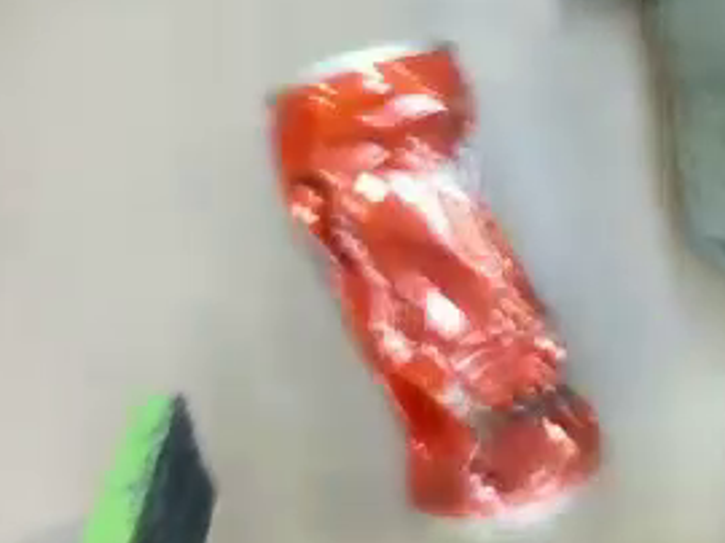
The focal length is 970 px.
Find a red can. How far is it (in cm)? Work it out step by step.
Pixel: (369, 133)
Edges: (342, 57), (520, 515)
Size in the image = √((520 − 342)² + (515 − 57)²) = 491 px
True size ≈ 11.5 cm
Distance = focal length × true size ÷ size in the image = 970 × 11.5 ÷ 491 = 22.7 cm
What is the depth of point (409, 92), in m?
0.23
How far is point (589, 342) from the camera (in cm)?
26.8
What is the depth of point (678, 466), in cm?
26.5
